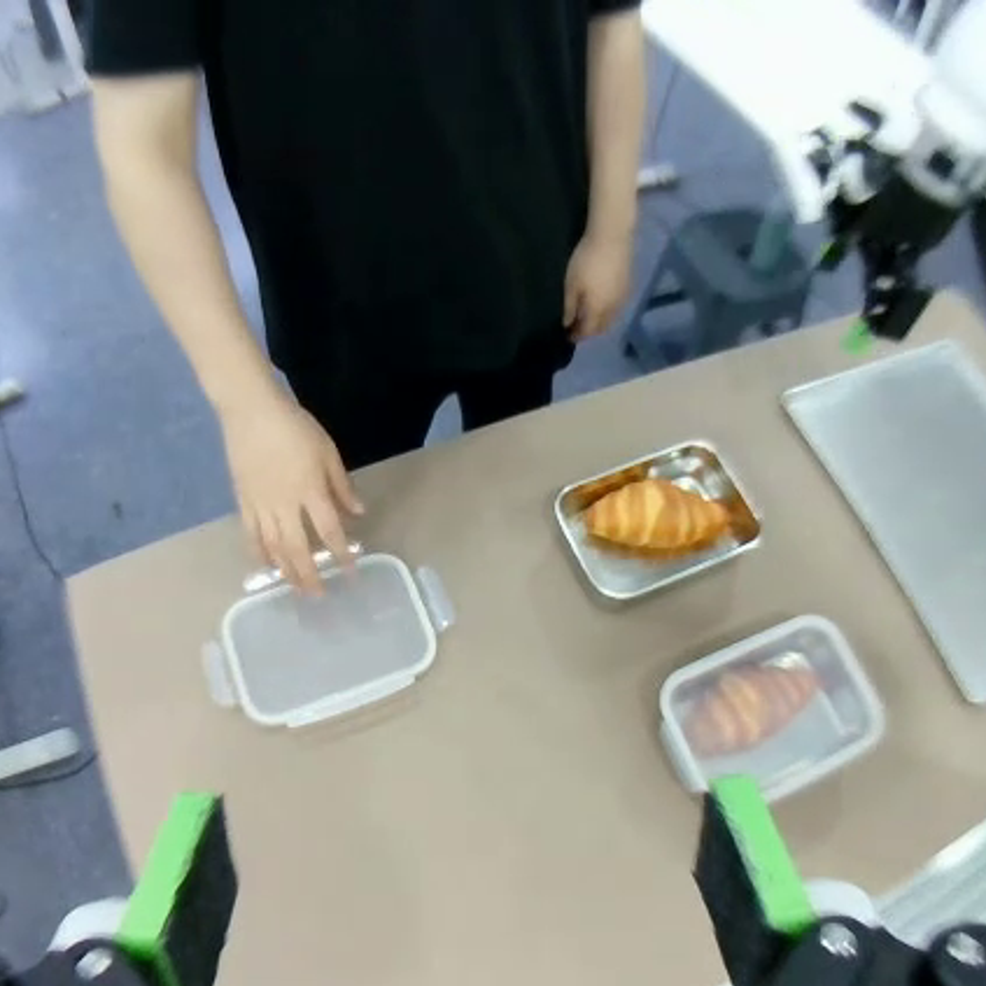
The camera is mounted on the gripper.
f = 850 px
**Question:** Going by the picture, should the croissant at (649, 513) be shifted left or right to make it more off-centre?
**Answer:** right

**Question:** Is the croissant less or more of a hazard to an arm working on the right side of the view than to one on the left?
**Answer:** more

